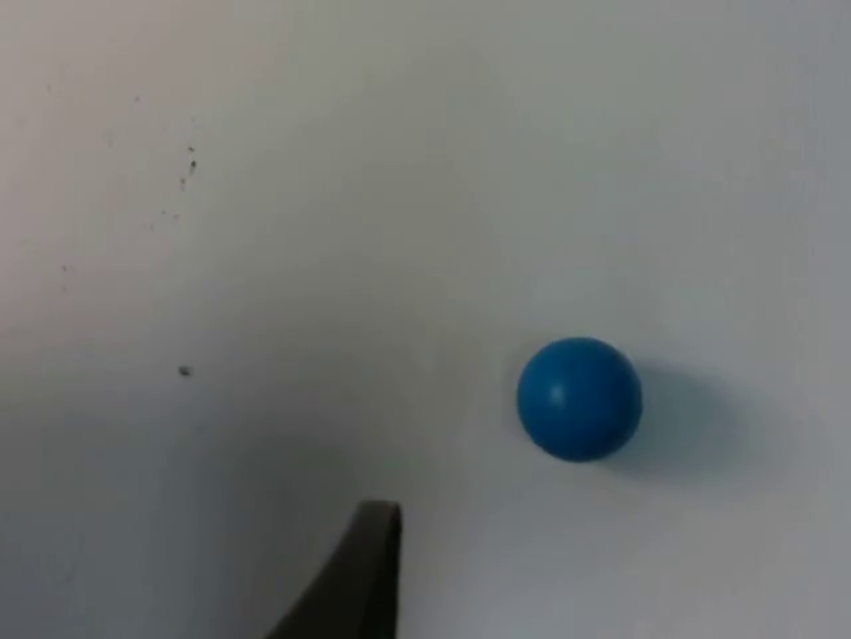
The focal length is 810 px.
Input: From this photo, how wide is the blue ball at x=581, y=397?
Output: 4cm.
Input: Which is closer to where the photo was taken from, the blue ball at x=581, y=397 or the white table at x=334, y=200?
Output: The blue ball.
